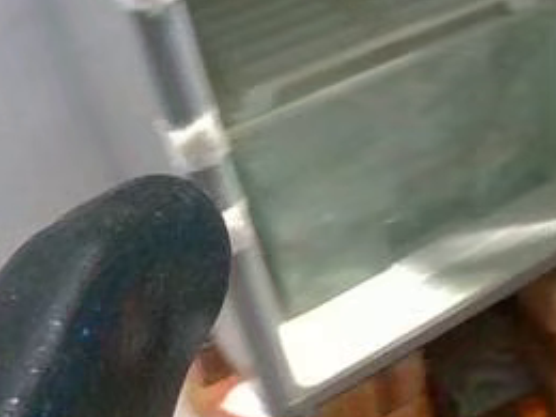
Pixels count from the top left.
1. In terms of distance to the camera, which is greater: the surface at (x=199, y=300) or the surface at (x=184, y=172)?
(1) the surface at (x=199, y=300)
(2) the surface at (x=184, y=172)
(2)
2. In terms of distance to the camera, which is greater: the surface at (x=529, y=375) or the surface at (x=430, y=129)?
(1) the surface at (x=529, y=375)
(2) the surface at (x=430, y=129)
(1)
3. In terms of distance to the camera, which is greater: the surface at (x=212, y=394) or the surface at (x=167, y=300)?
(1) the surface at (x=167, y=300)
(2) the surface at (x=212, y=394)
(2)
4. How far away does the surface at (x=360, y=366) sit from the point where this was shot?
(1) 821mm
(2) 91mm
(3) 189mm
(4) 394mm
(1)
